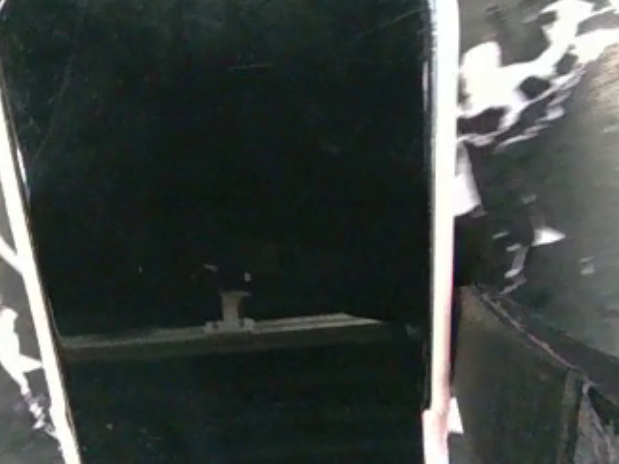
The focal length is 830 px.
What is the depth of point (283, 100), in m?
0.13
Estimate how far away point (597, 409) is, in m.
0.09
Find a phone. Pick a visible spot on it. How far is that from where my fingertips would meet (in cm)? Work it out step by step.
Where the fingertips would meet: pixel (209, 301), depth: about 14.9 cm
Phone: pixel (214, 65), depth: about 13.4 cm
Forward = object depth - fingertip depth = 13.4 - 14.9 = -1.5 cm
Right of the fingertips: about 0.2 cm
Down from the fingertips: about -4.0 cm
Distance = sqrt(forward^2 + right^2 + down^2) = sqrt((-1.5)^2 + 0.2^2 + (-4.0)^2) = 4.3 cm
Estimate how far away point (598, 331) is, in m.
0.15
